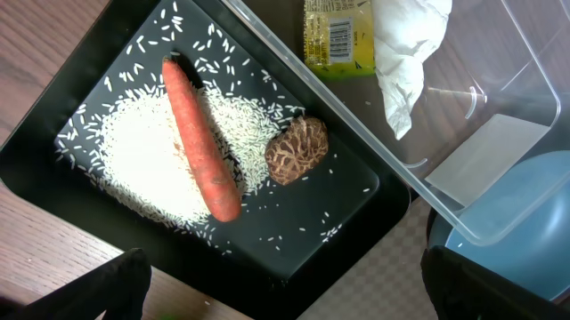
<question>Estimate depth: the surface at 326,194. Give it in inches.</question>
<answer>~11 in</answer>
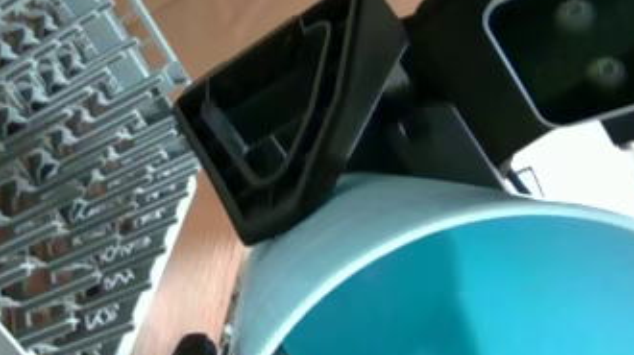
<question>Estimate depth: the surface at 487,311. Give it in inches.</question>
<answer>~6 in</answer>
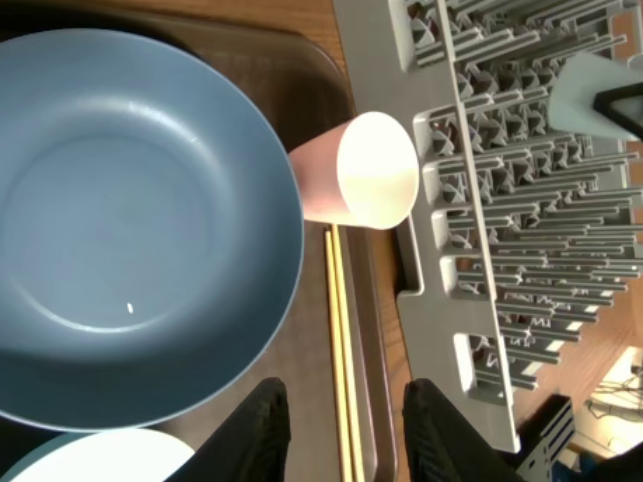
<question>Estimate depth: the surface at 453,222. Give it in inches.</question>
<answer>~15 in</answer>
